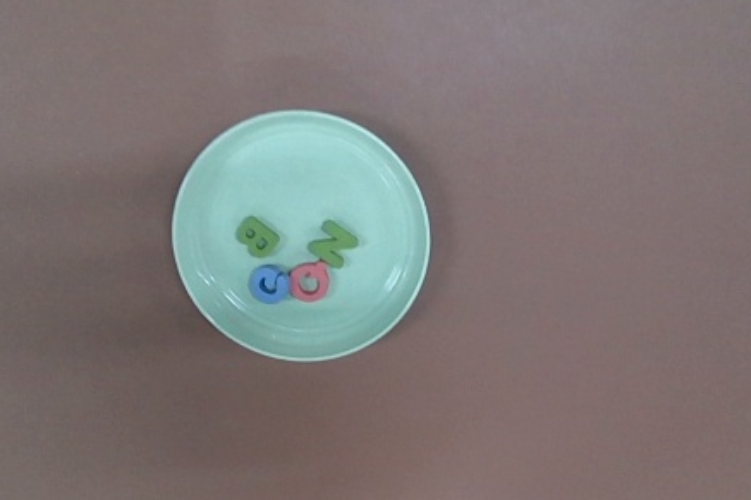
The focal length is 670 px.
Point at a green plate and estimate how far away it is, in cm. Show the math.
Pixel: (289, 172)
Endpoints: (174, 236), (428, 236)
Span in pixels = 428 − 174 = 254 px
Real span ≈ 19.6 cm
Distance from the camera = focal length × real span / span in pixels = 670 × 19.6 / 254 = 51.7 cm
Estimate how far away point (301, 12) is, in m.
0.48
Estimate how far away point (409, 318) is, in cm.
56.5
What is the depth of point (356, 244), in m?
0.53
